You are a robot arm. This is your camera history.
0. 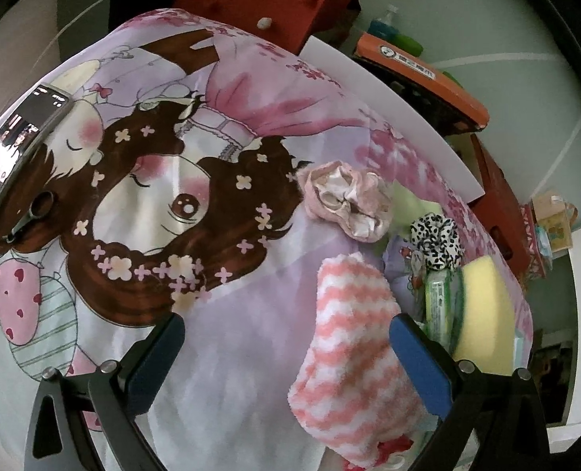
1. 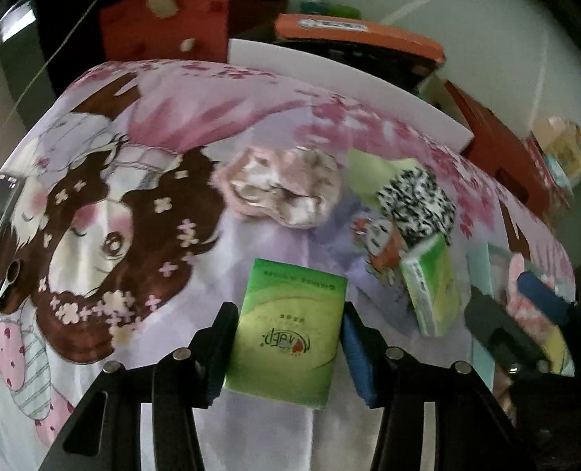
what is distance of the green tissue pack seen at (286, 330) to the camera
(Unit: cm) 9.8
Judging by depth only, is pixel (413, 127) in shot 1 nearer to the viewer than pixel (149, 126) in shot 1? No
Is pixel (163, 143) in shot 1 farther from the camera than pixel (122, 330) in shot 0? Yes
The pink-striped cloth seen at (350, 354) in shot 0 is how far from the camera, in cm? 11.6
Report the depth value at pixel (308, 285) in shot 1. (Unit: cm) 10.8
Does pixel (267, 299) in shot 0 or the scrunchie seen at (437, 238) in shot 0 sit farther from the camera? scrunchie seen at (437, 238) in shot 0
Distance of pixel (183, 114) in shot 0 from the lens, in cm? 17.4
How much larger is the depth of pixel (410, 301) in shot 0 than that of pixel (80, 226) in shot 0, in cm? 6.9
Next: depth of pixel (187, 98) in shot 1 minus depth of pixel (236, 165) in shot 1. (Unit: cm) 6.4
